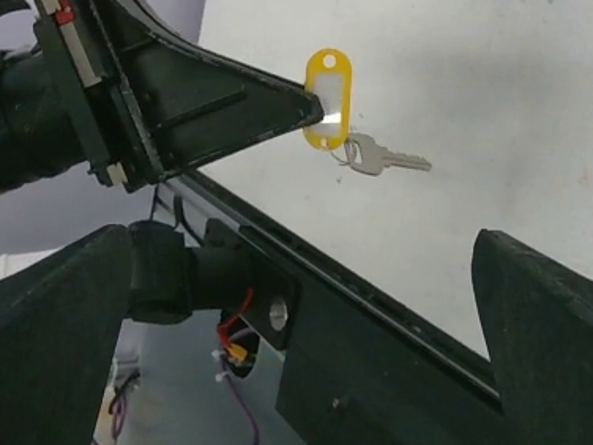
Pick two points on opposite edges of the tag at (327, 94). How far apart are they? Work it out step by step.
True size ≈ 4.8 cm
Edge pixels: (326, 149), (329, 49)
Size in the image = √((329 - 326)² + (149 - 49)²) = 100 px
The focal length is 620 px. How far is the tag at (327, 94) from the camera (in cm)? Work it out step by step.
Depth = focal length × true size / size in the image = 620 × 4.8 / 100 = 29.8 cm
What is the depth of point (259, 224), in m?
0.64
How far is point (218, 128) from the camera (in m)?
0.29
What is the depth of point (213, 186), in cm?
73.9
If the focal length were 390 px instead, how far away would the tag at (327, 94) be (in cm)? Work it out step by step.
Depth = focal length × true size / size in the image = 390 × 4.8 / 100 = 18.7 cm
